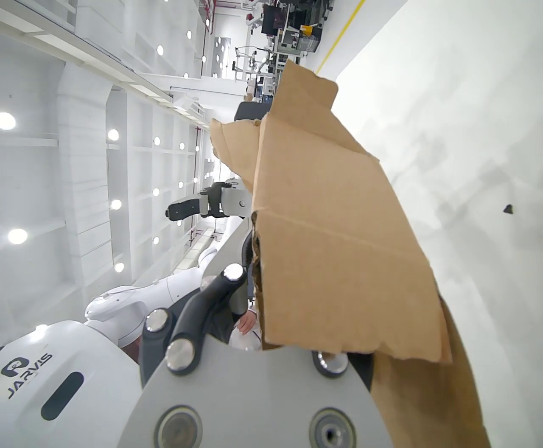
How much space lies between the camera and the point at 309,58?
10.500ft

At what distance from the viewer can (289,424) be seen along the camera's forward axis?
4.4 centimetres

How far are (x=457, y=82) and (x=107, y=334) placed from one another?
0.716m

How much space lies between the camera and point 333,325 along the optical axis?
2.48 inches

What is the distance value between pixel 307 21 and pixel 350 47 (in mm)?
1317

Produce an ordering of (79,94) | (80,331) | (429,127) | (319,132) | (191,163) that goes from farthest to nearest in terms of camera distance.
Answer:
(191,163) > (79,94) > (80,331) > (429,127) > (319,132)

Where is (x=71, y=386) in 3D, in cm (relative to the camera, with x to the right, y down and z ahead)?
(-27.9, 24.5, 25.5)

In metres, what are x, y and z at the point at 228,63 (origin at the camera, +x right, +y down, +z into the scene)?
(-1.029, -4.339, 5.477)

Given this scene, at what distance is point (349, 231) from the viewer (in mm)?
83

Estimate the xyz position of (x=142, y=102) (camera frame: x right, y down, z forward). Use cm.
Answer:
(-293.4, -271.7, 462.3)

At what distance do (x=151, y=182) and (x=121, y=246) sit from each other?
1761mm

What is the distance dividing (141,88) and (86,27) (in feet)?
4.369

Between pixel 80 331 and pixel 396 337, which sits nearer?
pixel 396 337

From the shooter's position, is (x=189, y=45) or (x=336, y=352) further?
(x=189, y=45)

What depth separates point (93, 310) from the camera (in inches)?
17.48

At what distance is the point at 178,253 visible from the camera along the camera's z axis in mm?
6481

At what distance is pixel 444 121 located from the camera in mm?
207

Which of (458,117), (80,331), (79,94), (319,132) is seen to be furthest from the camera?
(79,94)

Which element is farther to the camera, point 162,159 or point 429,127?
point 162,159

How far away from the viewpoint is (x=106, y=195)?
4.093m

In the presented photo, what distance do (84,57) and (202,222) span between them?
5212 mm

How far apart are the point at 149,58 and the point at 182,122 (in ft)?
6.696

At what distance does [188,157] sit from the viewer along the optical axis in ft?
22.454
